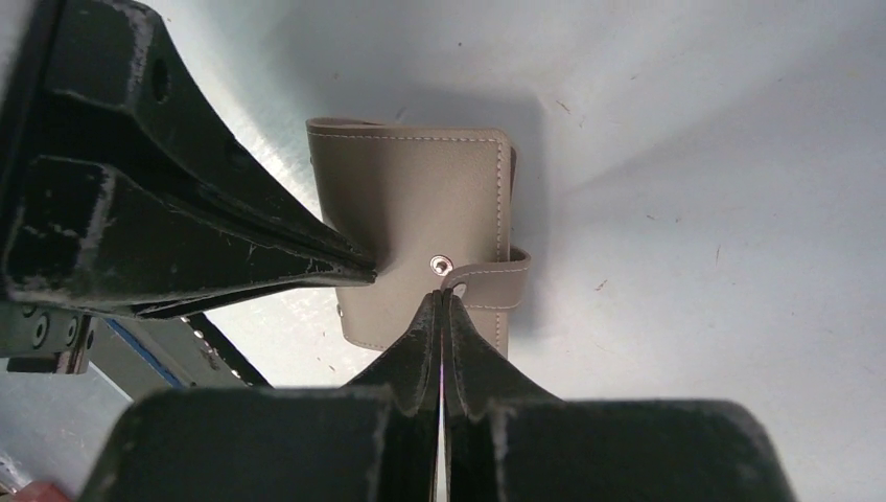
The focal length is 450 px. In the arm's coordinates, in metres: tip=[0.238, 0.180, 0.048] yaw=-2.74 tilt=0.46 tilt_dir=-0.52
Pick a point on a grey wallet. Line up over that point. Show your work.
Grey wallet: at (414, 182)
Going straight down, the gripper lands at: (460, 265)
Error right in the picture ≈ -0.017 m
Error up in the picture ≈ 0.031 m
Picture right, in the arm's axes = (cos(yaw), sin(yaw)) = (cos(-2.74), sin(-2.74)) = (-0.920, -0.391)
Picture up, in the arm's axes = (-sin(yaw), cos(yaw)) = (0.391, -0.920)
Move = error right × picture right + error up × picture up = -0.017 × (-0.920, -0.391) + 0.031 × (0.391, -0.920) = (0.028, -0.022) m
New position = tip + move = (0.238, 0.180) + (0.028, -0.022) = (0.266, 0.158) m
Length of the move = √(0.028² + (-0.022)²) = 0.036 m
Lined up before the move (within 0.02 m)? 0.036 ≥ 0.02, so no
